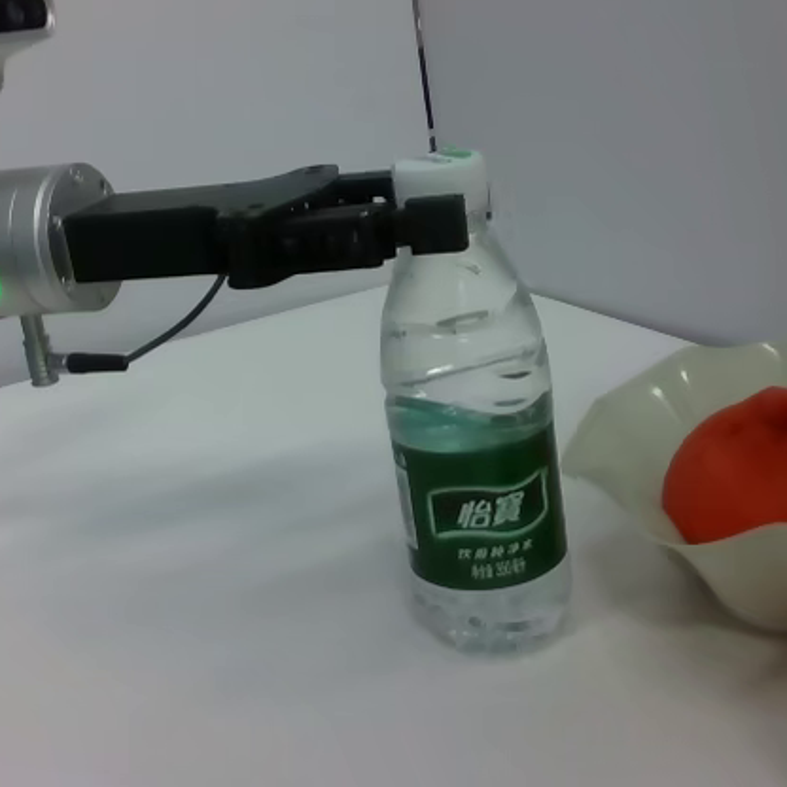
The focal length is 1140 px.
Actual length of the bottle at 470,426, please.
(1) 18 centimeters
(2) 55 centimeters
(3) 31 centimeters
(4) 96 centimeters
1

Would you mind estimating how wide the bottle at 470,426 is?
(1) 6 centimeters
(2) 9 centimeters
1

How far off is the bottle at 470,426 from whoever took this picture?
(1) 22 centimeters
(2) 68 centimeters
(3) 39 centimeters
3

